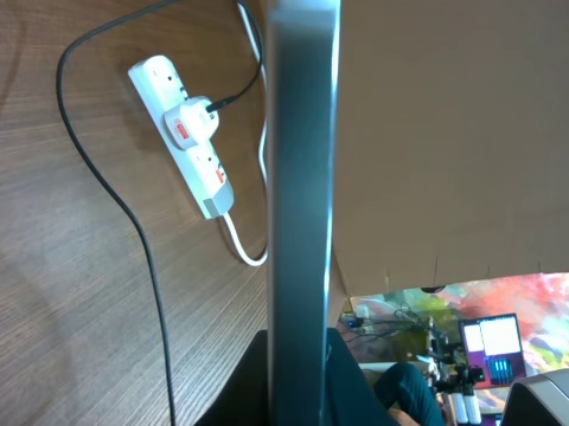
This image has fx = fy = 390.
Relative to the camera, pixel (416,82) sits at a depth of 29.7 in.
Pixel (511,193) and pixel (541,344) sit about 80.3 in from each other.
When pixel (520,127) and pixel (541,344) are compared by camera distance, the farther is pixel (541,344).
